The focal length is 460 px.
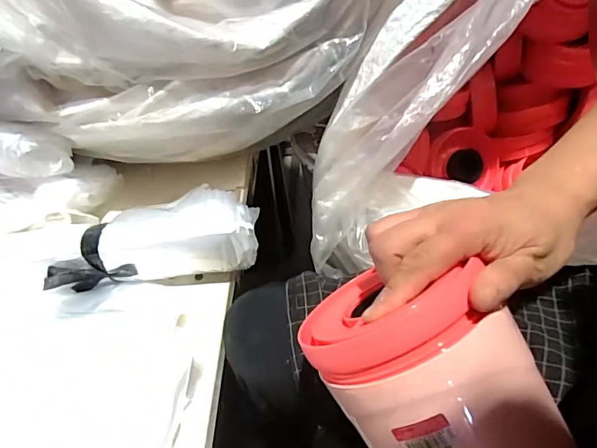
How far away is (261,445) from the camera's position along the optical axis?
2.570 feet

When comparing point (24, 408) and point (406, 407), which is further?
point (24, 408)

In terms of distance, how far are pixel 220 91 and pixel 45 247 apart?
0.25m

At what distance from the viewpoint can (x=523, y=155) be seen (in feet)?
2.74

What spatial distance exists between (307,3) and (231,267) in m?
0.28

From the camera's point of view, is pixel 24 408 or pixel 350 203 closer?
pixel 24 408

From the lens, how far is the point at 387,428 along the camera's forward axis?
26.8 cm

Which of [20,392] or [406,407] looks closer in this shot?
[406,407]

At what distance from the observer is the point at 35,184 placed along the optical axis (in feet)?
1.69

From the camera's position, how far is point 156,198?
1.950 ft

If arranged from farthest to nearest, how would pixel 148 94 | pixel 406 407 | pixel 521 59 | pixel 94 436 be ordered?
pixel 521 59
pixel 148 94
pixel 94 436
pixel 406 407

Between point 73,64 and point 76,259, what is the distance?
0.641 feet

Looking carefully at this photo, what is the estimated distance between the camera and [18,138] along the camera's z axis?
1.589 ft

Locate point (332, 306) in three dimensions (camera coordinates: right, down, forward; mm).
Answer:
(26, 64, 344)

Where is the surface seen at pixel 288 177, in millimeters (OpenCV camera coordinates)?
(-26, -109, 1176)

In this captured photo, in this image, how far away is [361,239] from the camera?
534 mm

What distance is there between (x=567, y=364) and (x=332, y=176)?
31.5 cm

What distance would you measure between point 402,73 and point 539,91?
0.38 m

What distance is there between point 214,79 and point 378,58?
0.19 meters

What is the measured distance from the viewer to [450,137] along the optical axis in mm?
816

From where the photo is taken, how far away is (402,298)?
0.879 ft

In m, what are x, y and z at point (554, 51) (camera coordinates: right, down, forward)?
(0.397, -0.261, 0.766)

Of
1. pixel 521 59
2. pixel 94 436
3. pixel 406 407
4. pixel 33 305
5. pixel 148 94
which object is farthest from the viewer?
pixel 521 59
